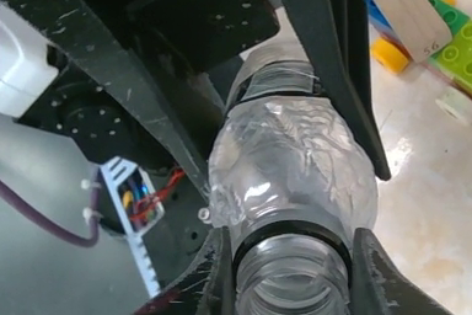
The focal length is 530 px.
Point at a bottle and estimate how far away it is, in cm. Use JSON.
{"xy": [290, 167], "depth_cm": 14.6}
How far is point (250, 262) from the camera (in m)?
0.128
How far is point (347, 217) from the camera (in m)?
0.147
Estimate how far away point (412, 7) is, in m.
0.303
